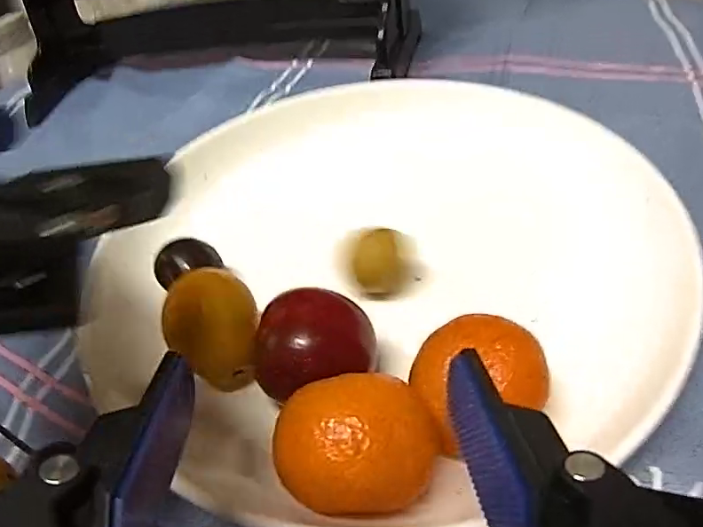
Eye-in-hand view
### Scanning the photo from top to bottom, which of the red plum located at 315,342 or the orange located at 355,444 would you reach last?
the orange

### A horizontal scan of the image sees the orange located at 355,444 before the yellow plum located at 210,326. At which edge, left or right, does the scan finish?
left

### Would the orange located at 355,444 lead if the orange located at 355,444 and the small yellow fruit located at 379,259 got reeled in toward the camera together?
yes

### In a y-up frame laid over the photo, is the y component of the offset vector from the yellow plum located at 210,326 toward the orange located at 355,444 positive or negative?
negative

### If you read the image row by row starting at the top edge, which of the red plum located at 315,342 or the small yellow fruit located at 379,259 comes up first?
the small yellow fruit

